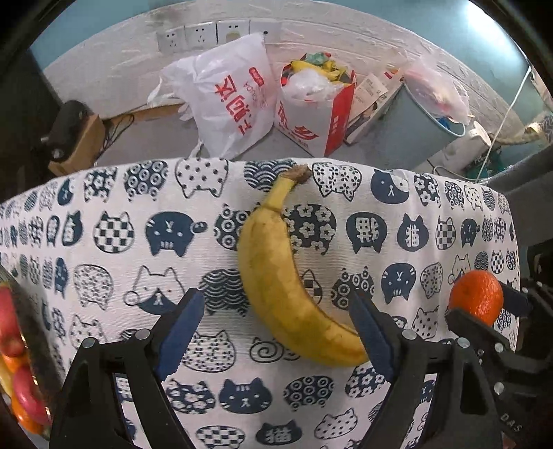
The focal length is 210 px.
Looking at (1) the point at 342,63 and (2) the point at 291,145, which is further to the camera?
(2) the point at 291,145

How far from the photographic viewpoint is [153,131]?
1.940 ft

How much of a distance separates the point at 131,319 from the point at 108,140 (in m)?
0.81

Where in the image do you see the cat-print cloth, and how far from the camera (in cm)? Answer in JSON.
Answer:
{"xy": [138, 242], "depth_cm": 13.6}

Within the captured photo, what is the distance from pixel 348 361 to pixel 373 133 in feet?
2.26

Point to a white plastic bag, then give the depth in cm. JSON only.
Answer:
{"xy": [235, 97], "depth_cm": 42.9}

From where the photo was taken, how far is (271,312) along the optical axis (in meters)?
0.12

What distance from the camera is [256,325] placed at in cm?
14.2

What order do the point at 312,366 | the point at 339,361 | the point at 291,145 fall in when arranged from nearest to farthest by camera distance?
the point at 339,361 < the point at 312,366 < the point at 291,145

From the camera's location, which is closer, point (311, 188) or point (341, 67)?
point (311, 188)

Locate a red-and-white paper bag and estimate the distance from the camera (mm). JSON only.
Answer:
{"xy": [311, 114], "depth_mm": 402}

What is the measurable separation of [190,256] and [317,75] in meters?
0.44

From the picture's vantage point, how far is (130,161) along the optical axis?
1.838 feet

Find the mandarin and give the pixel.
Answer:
(477, 297)

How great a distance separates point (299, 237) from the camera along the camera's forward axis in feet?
0.50

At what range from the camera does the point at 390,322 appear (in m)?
0.08

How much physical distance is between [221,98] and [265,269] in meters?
0.46

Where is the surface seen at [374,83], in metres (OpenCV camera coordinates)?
(0.281, -0.422, 0.441)

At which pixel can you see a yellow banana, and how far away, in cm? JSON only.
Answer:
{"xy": [280, 276], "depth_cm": 12.0}

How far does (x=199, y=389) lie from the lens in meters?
0.12

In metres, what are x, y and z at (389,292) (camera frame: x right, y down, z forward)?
(0.097, 0.050, 0.157)

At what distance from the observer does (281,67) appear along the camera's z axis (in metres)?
0.45

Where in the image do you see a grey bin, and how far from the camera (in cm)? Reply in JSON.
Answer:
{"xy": [418, 128], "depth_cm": 42.1}
